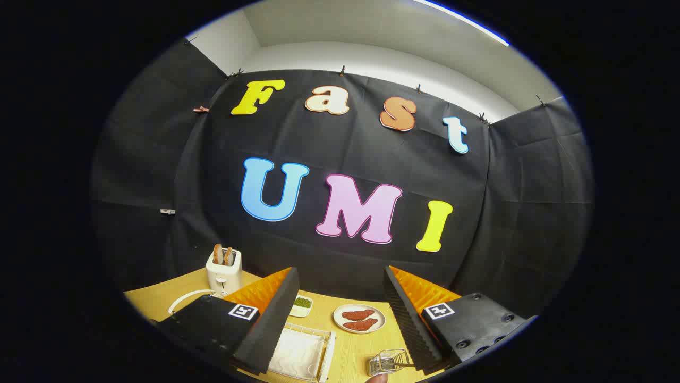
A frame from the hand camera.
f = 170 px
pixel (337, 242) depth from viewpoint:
74 cm.
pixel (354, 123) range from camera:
74 cm.
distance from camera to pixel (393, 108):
76 cm.
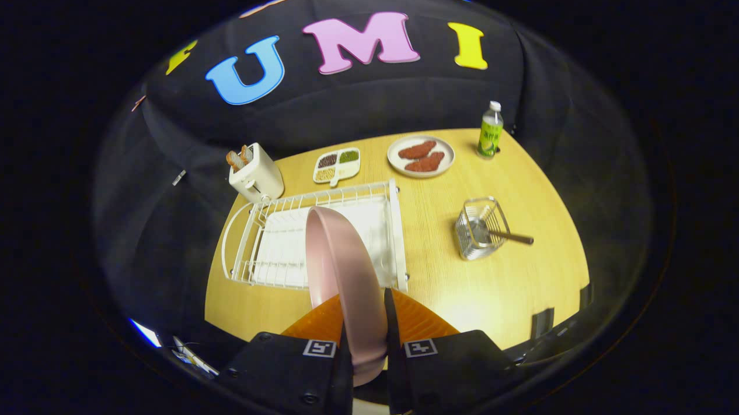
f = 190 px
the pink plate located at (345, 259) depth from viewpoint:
10 cm.
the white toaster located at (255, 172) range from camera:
47 cm.
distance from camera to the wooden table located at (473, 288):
30 cm.
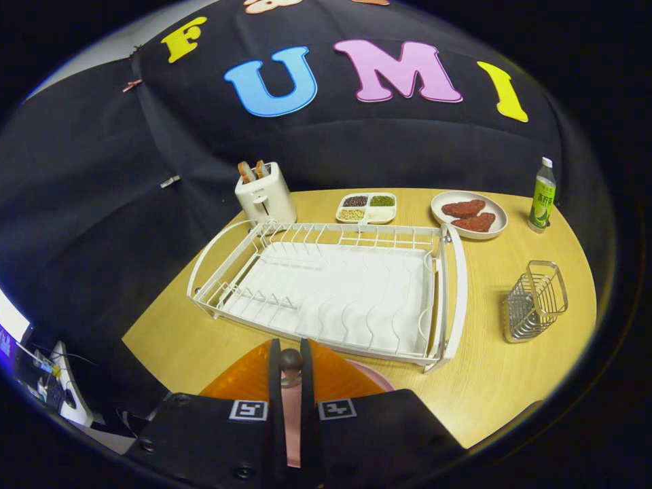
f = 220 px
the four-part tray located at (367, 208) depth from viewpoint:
57 cm.
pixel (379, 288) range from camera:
36 cm.
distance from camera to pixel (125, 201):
58 cm.
